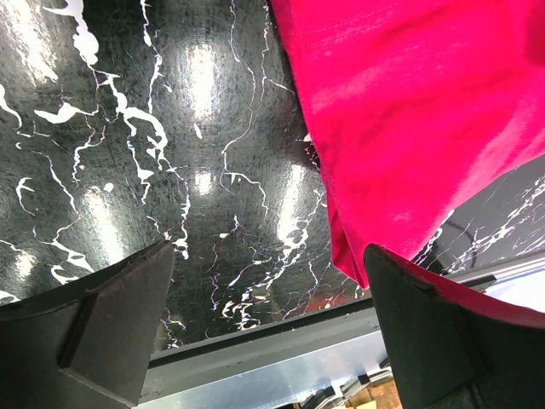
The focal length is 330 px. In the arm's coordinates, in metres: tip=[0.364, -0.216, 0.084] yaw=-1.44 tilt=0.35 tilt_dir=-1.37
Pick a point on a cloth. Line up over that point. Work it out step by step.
Cloth: pixel (421, 93)
Going straight down, the gripper lands at: (229, 155)
Offset right in the picture: about 0.111 m
Offset up in the picture: about 0.029 m
Picture right, in the arm's axes = (cos(yaw), sin(yaw)) = (cos(-1.44), sin(-1.44)) = (0.130, -0.991)
Picture up, in the arm's axes = (-sin(yaw), cos(yaw)) = (0.991, 0.130)
Move = offset right * picture right + offset up * picture up = 0.111 * (0.130, -0.991) + 0.029 * (0.991, 0.130) = (0.043, -0.106) m
Target = tip + move = (0.364, -0.216) + (0.043, -0.106) = (0.407, -0.322) m
Distance to move = sqrt(0.043^2 + (-0.106)^2) = 0.114 m
Already lined up (within 0.02 m)? 0.114 >= 0.02, so no
